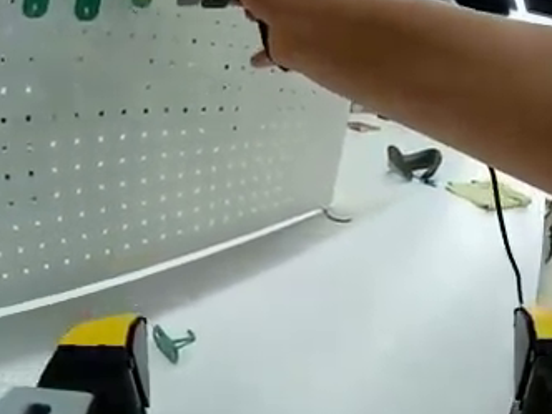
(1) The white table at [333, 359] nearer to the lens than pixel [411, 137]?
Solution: yes
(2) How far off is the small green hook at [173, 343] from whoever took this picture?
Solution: That's 30.4cm.
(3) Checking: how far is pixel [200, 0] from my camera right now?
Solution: Roughly 22.1cm from the viewpoint.
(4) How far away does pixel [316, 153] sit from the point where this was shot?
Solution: 59.7cm or so.
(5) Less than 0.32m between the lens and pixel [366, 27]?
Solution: yes
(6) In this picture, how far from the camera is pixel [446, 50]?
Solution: Roughly 12.4cm from the viewpoint.
